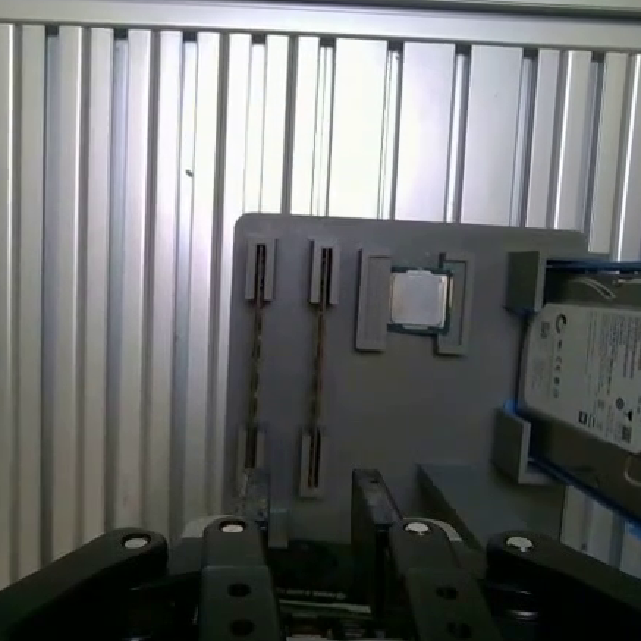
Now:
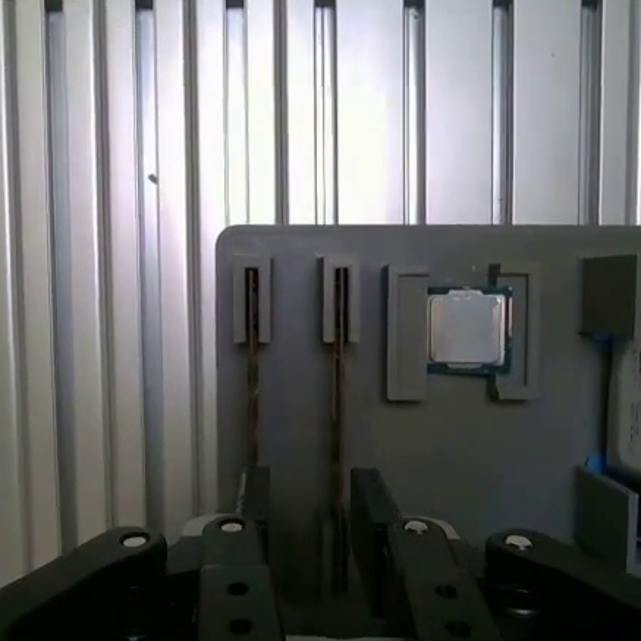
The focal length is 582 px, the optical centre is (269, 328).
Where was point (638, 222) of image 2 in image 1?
[555, 226]
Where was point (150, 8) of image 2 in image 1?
[194, 42]
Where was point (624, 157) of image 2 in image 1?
[548, 176]
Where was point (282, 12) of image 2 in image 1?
[294, 51]
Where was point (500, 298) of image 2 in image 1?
[444, 278]
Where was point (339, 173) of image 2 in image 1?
[331, 177]
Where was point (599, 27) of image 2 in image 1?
[535, 74]
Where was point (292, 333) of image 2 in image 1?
[288, 296]
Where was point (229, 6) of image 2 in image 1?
[254, 44]
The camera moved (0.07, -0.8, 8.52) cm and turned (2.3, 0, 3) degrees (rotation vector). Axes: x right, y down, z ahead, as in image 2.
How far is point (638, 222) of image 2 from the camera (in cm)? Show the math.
Same point in image 1: (555, 226)
Lens distortion: small
Corrected for the turn = (555, 226) rotated by (-2.3, 0, -3) degrees = (548, 235)
Parallax in x = 548 − 638 = -90 px
Pixels from centre = 548 − 269 = 279 px
Depth = (focal length × move right − pixels from centre × move ahead) / parallax = (582 × 0.07 − 279 × 8.52) / (-90) = (40.74 − 2377.08) / (-90) = -2336.34 / (-90) = 26.0 cm
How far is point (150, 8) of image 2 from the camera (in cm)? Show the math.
Same point in image 1: (194, 42)
Lens distortion: small
Corrected for the turn = (194, 42) rotated by (-2.3, 0, -3) degrees = (181, 75)
Parallax in y = 75 − 8 = 67 px
Pixels from centre = 75 − 328 = -253 px
Depth = (focal length × move down − pixels from centre × move ahead) / parallax = (582 × (-0.8) − (-253) × 8.52) / 67 = (-465.6 − (-2155.56)) / 67 = 1689.96 / 67 = 25.2 cm
